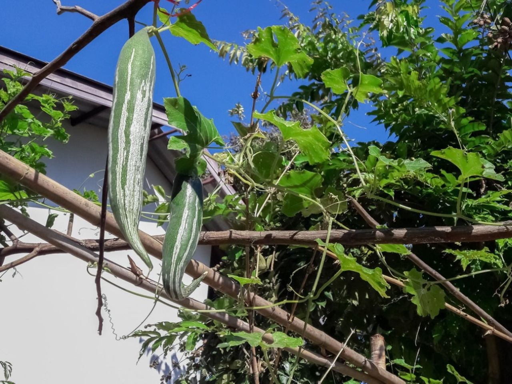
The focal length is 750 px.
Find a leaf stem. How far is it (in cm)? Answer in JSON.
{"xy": [168, 62], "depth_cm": 116.9}
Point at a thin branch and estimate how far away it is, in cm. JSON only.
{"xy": [102, 245], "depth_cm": 115.1}
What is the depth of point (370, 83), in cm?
166.5
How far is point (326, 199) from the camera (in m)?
1.687
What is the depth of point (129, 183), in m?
0.856
